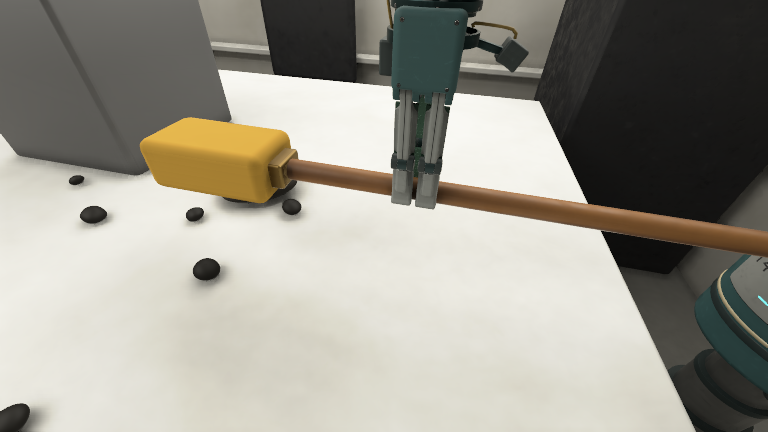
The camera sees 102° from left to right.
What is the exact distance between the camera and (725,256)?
1353 mm

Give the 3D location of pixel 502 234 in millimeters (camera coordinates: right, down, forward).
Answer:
(248, 39, 650)

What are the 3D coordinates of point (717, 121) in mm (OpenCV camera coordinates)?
(1199, -340, 1116)

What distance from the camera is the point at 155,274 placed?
54.2 centimetres

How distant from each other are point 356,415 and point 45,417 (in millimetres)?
370

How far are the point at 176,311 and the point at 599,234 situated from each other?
31.83 inches

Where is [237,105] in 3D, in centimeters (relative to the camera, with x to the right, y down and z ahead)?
(-56.4, -42.6, 119.6)

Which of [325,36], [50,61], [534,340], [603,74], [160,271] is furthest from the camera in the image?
[325,36]

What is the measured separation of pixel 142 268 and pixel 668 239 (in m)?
0.81

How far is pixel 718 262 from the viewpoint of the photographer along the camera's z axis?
138.1 cm

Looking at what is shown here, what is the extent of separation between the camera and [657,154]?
1.23m

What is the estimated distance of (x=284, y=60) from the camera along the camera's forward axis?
6.959 ft

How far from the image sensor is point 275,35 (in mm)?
2035

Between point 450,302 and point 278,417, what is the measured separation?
0.960ft

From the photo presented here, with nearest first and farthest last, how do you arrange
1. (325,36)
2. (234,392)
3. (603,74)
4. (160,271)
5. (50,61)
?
(234,392) → (160,271) → (50,61) → (603,74) → (325,36)

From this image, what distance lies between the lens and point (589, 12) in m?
1.22

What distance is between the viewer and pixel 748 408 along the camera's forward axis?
636 mm

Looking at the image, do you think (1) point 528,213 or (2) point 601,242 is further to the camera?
(2) point 601,242

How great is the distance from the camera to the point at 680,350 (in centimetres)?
124.8

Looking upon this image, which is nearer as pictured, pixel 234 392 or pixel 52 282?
pixel 234 392

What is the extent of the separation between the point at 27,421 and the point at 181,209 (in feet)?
1.35

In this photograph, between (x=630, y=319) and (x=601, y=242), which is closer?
(x=630, y=319)

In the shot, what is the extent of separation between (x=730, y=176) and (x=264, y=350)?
1.75 m
